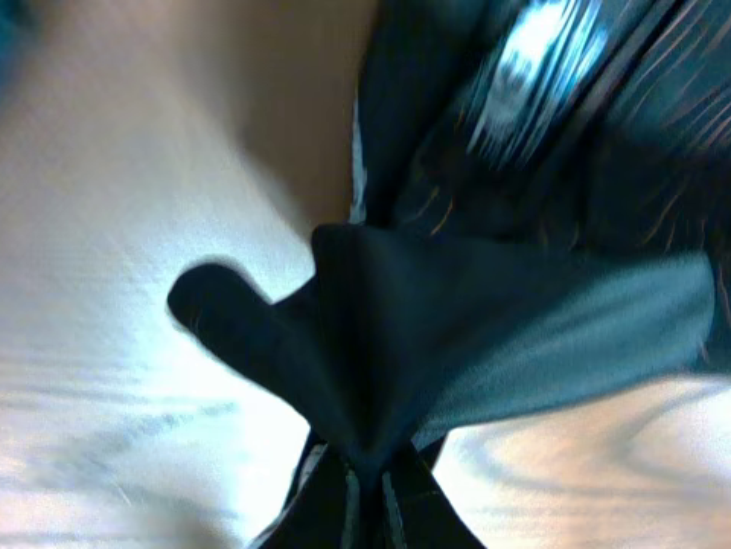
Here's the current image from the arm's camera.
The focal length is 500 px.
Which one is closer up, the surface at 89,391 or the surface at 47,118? The surface at 47,118 is nearer the lens.
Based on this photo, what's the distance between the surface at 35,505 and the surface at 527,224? About 277 millimeters.
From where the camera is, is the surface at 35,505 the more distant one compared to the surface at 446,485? no
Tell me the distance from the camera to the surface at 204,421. The depth is 245 millimeters.
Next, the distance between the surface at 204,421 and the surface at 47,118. 151 millimeters or so.
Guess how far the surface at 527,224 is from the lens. Estimated at 240 millimeters.
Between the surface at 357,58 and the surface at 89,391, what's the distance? ~194 millimeters
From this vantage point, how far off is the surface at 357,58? Depth: 211 millimeters.
